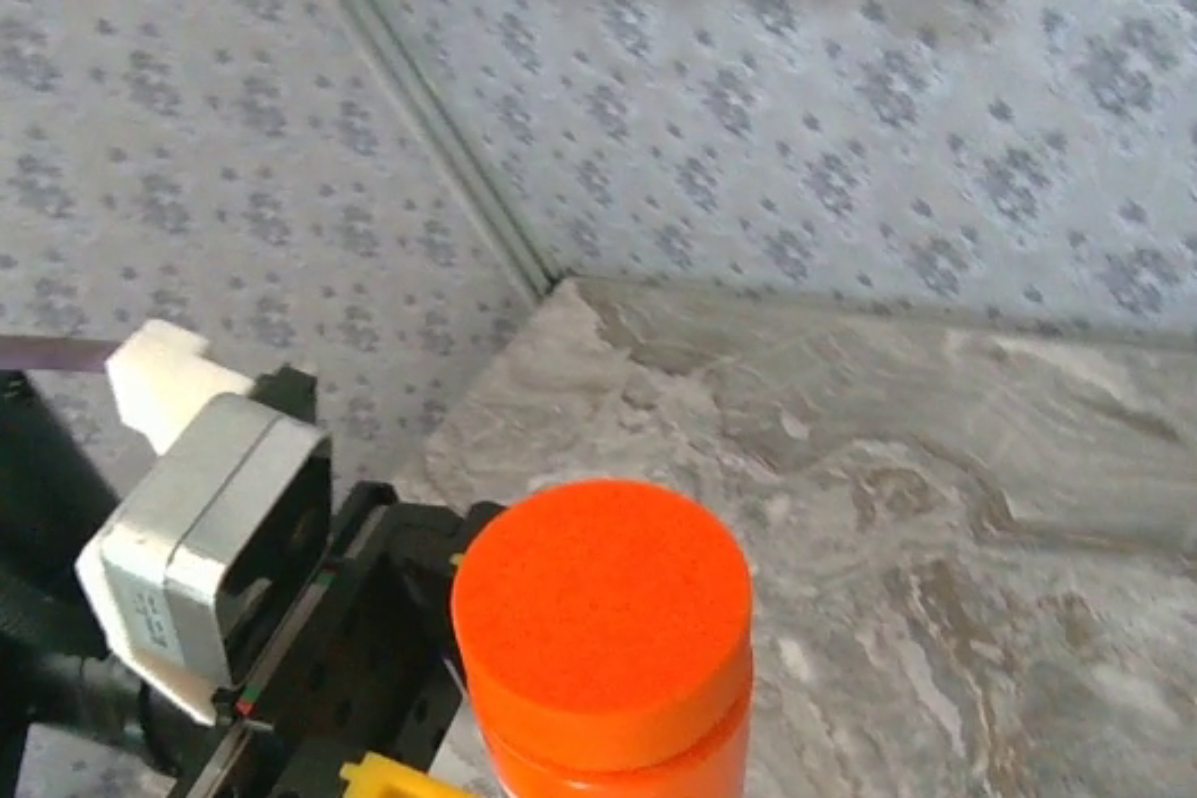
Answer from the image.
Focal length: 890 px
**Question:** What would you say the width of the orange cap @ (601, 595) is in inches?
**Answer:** 1.9

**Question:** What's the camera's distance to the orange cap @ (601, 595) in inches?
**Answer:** 5.8

